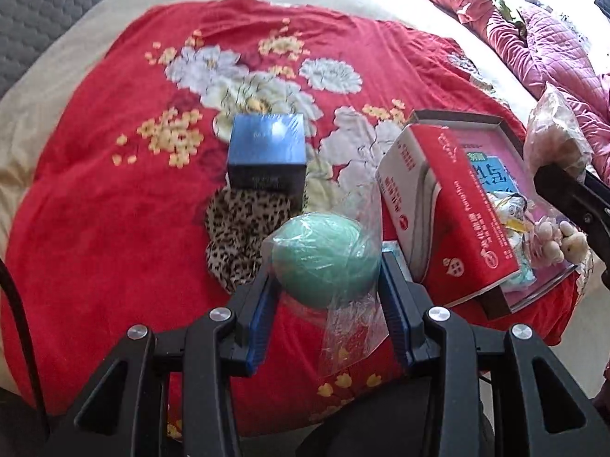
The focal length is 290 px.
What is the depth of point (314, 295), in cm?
8.9
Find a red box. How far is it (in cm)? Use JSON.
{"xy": [456, 248], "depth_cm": 22.1}
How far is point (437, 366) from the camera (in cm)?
6.3
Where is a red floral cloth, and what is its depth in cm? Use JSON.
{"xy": [107, 244], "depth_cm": 21.3}
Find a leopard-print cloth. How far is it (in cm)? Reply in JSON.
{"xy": [239, 218], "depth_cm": 25.7}
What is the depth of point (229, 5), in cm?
51.2
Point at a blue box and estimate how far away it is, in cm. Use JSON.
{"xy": [268, 145], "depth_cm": 26.3}
